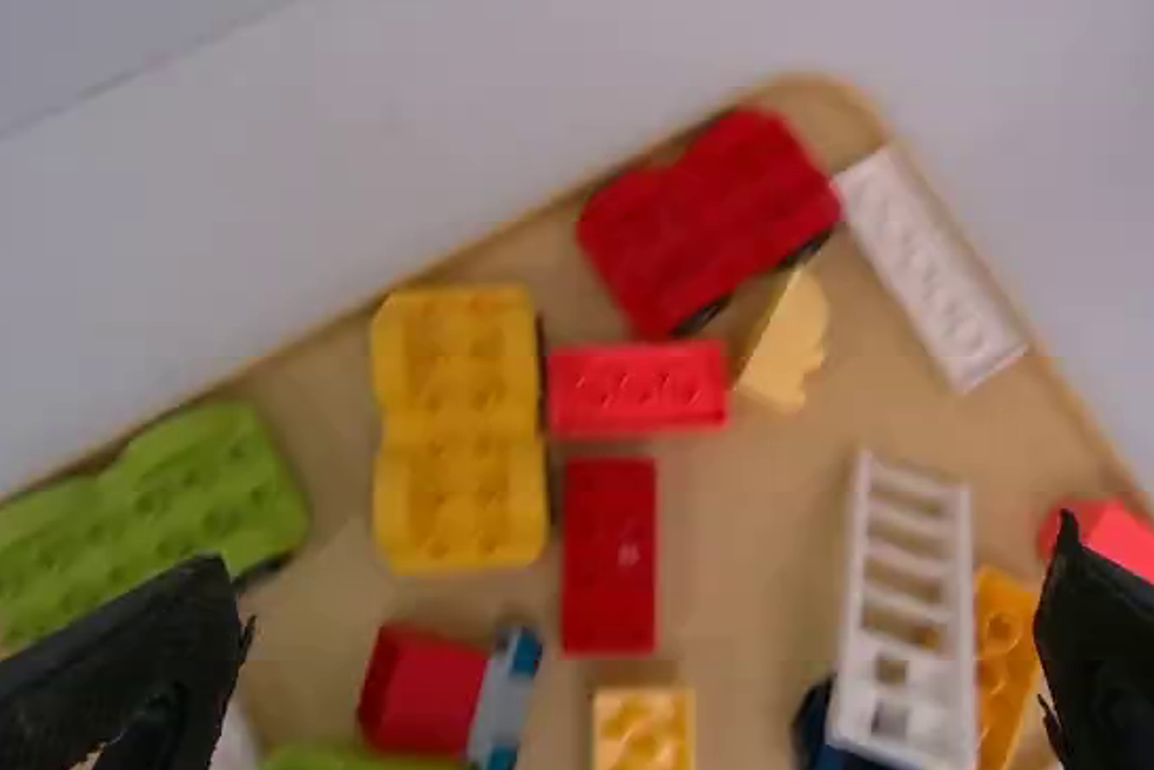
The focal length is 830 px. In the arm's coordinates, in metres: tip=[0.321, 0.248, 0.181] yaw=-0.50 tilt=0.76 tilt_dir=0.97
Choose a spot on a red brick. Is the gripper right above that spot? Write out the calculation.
Red brick: at (612, 557)
Going straight down, the gripper lands at: (585, 568)
Gap right in the picture ≈ 0.010 m
Gap up in the picture ≈ 0.003 m
Picture right, in the arm's axes = (cos(yaw), sin(yaw)) = (cos(-0.50), sin(-0.50)) = (0.878, -0.479)
Picture up, in the arm's axes = (-sin(yaw), cos(yaw)) = (0.479, 0.878)
Move = gap right × picture right + gap up × picture up = 0.010 × (0.878, -0.479) + 0.003 × (0.479, 0.878) = (0.010, -0.002) m
Target = tip + move = (0.321, 0.248) + (0.010, -0.002) = (0.331, 0.246) m
Length of the move = √(0.010² + (-0.002)²) = 0.010 m
Lined up (within 0.02 m)? 0.010 < 0.02, so yes
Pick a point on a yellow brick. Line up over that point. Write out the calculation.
Yellow brick: at (640, 743)
Going straight down, the gripper lands at: (585, 568)
Gap right in the picture ≈ 0.019 m
Gap up in the picture ≈ -0.053 m
Picture right, in the arm's axes = (cos(yaw), sin(yaw)) = (cos(-0.50), sin(-0.50)) = (0.878, -0.479)
Picture up, in the arm's axes = (-sin(yaw), cos(yaw)) = (0.479, 0.878)
Move = gap right × picture right + gap up × picture up = 0.019 × (0.878, -0.479) + (-0.053) × (0.479, 0.878) = (-0.009, -0.056) m
Target = tip + move = (0.321, 0.248) + (-0.009, -0.056) = (0.312, 0.192) m
Length of the move = √((-0.009)² + (-0.056)²) = 0.057 m
Lined up already (within 0.02 m)? 0.057 ≥ 0.02, so no
